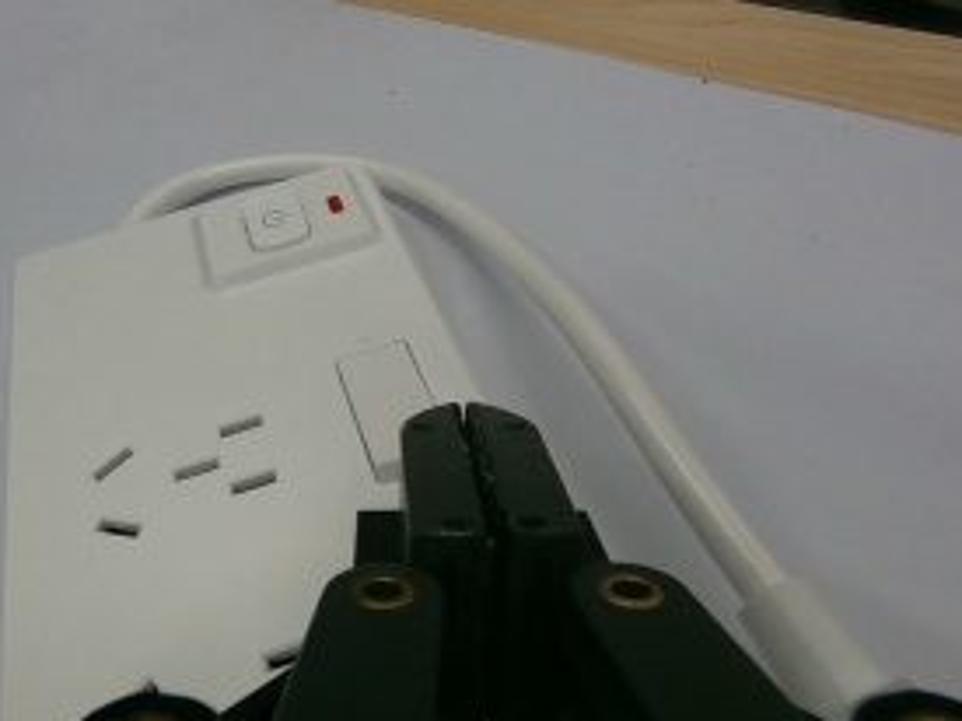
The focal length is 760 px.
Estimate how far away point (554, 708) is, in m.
0.077
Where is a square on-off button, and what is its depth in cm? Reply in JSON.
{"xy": [274, 225], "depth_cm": 16.4}
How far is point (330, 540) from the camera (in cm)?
11.7
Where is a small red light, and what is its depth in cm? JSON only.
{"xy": [337, 204], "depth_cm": 16.7}
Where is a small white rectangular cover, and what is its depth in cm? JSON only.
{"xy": [386, 407], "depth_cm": 13.2}
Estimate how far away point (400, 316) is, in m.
0.146
